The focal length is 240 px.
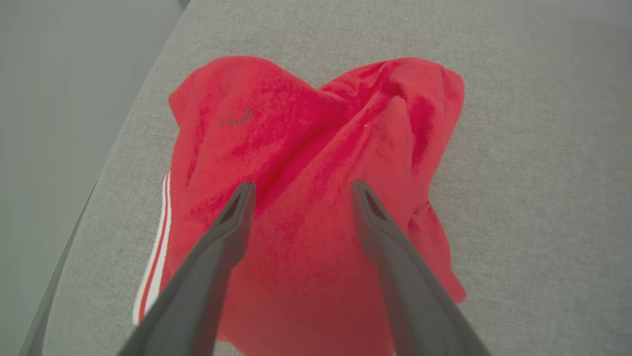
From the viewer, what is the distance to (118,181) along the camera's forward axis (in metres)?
0.220

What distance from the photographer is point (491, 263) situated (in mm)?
175

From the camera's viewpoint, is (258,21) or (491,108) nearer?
(491,108)

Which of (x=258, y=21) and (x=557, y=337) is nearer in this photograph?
(x=557, y=337)

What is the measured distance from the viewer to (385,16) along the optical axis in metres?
0.266

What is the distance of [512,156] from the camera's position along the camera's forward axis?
200 mm

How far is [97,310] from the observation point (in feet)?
0.615

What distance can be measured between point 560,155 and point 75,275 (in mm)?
437

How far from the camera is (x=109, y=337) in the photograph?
18.1cm

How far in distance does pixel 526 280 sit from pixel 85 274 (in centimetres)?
35.7

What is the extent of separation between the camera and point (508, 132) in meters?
0.208

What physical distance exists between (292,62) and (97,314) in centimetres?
28.2

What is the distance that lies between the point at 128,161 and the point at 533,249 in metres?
0.357

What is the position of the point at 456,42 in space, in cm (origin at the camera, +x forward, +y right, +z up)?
(24.9, 15.1, 13.5)

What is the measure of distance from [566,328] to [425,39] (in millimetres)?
277

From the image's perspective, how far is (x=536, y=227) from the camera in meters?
0.181

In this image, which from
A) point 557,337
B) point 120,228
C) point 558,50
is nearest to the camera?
point 557,337

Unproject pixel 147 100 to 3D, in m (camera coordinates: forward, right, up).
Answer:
(0.245, -0.173, 0.072)

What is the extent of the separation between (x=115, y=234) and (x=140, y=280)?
4.9 cm

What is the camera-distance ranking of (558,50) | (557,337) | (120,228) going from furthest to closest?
(558,50)
(120,228)
(557,337)

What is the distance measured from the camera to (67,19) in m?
0.336

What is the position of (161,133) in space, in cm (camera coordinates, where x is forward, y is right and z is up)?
(22.8, -14.6, 3.4)

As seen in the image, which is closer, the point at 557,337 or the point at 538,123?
the point at 557,337
